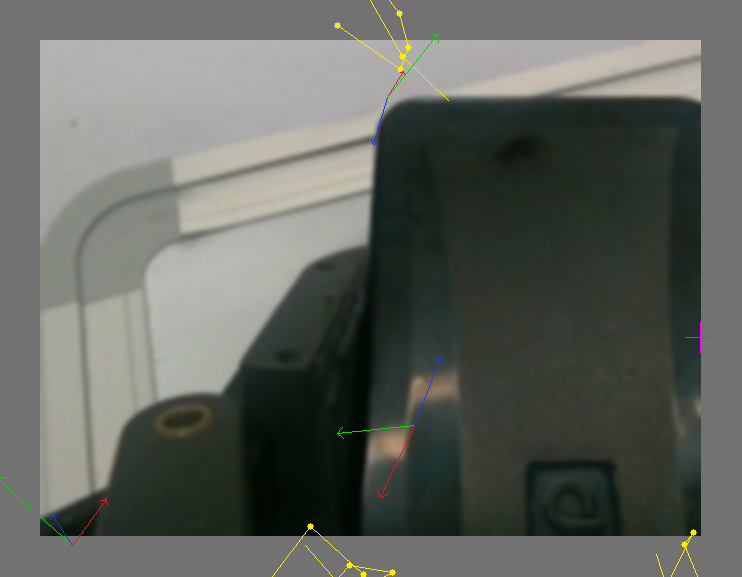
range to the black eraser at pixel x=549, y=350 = 0.078 metres
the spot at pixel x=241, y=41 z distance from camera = 0.162 metres
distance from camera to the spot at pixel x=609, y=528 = 0.068 metres
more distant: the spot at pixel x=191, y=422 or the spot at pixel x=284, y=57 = the spot at pixel x=284, y=57
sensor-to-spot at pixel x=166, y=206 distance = 0.130 metres
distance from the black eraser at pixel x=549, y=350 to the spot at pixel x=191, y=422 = 0.040 metres
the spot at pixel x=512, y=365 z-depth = 0.078 metres
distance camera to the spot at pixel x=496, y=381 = 0.077 metres
